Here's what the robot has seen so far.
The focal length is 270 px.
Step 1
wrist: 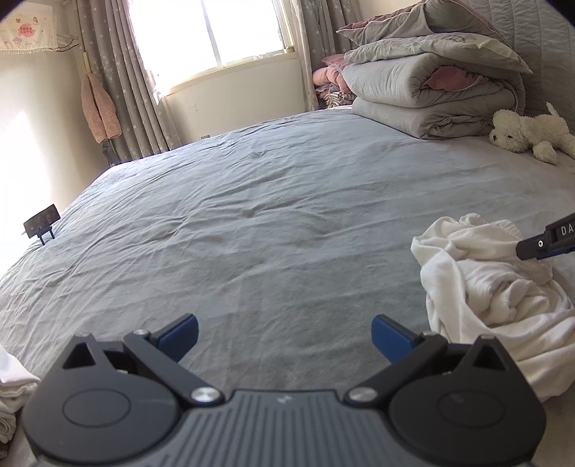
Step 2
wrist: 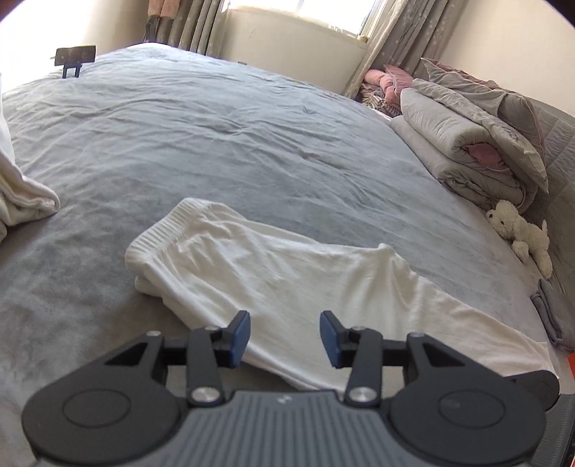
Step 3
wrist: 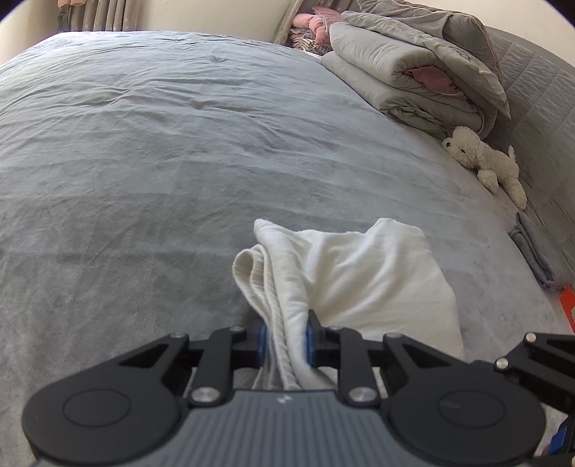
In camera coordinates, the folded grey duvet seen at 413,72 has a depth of 56 centimeters.
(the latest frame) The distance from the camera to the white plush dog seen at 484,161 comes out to 55 centimeters.
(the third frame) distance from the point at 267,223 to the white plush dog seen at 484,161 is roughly 71 centimeters
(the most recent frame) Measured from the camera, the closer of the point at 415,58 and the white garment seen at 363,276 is the white garment seen at 363,276.
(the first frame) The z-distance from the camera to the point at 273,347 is 22 centimeters.
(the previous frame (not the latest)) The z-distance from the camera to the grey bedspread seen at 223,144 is 42 centimeters.
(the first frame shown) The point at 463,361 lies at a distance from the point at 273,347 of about 17 centimeters.
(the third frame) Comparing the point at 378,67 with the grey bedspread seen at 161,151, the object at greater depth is the point at 378,67.
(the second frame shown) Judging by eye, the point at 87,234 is 21 centimeters from the camera.
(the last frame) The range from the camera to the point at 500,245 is 39 centimeters.
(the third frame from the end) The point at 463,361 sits 7 centimeters from the camera.
